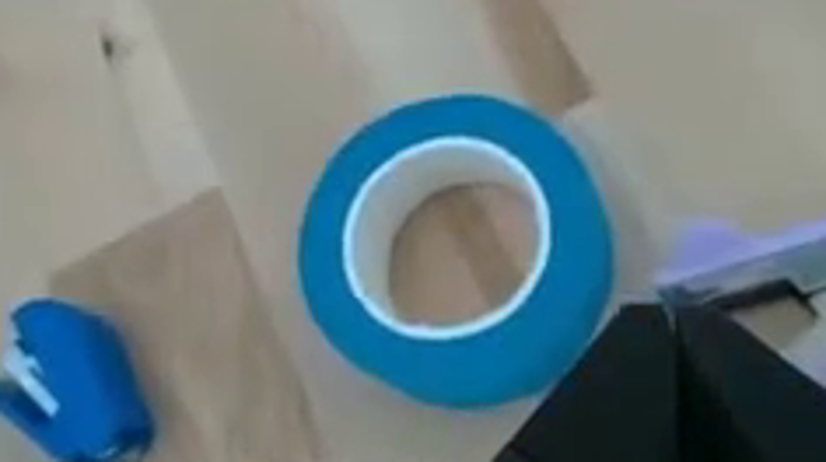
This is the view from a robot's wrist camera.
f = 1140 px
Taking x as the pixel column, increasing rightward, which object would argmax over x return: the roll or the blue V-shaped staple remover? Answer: the roll
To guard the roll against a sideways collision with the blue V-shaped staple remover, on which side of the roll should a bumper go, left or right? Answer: left
